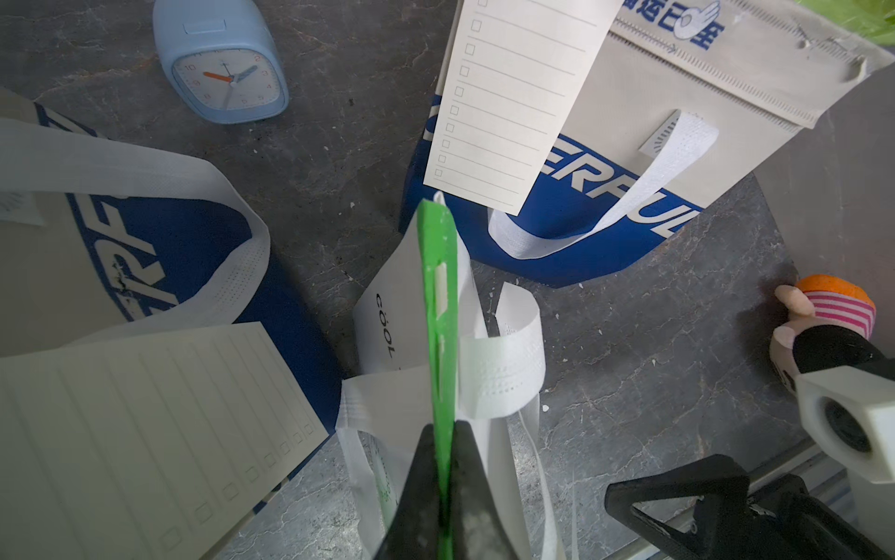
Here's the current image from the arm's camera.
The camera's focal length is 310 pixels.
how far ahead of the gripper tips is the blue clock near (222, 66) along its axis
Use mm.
266 millimeters
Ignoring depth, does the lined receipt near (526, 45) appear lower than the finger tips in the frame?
no
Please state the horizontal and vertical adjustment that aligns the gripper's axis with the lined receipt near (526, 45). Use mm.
right by 39 millimeters / up by 110 millimeters
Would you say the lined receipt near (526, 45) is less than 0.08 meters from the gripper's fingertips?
no
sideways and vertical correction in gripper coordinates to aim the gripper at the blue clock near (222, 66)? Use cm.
left by 20.2 centimeters / up by 11.2 centimeters
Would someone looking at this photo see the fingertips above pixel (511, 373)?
no
